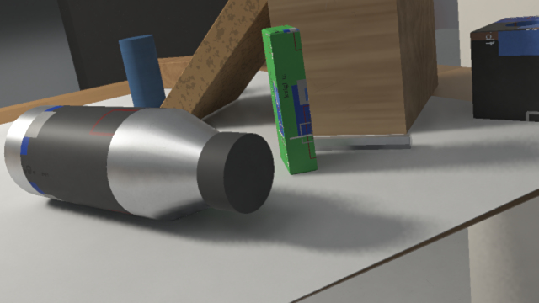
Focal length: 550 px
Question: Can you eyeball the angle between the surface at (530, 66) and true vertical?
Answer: 0°

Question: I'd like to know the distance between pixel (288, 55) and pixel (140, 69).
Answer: 241 millimetres

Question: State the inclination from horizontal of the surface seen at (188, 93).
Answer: 90°

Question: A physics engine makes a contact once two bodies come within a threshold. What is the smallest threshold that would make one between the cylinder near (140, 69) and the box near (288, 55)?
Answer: 210 millimetres

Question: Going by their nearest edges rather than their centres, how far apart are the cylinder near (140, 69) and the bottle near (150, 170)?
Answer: 167 millimetres

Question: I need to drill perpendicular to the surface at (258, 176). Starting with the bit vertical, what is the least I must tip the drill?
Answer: 90°

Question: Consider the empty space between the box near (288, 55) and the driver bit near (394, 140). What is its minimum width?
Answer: 4 millimetres

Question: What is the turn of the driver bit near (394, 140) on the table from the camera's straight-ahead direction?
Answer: 65°

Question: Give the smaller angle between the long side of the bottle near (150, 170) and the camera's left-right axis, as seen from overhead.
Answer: 36°

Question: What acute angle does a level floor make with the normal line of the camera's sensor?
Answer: 17°

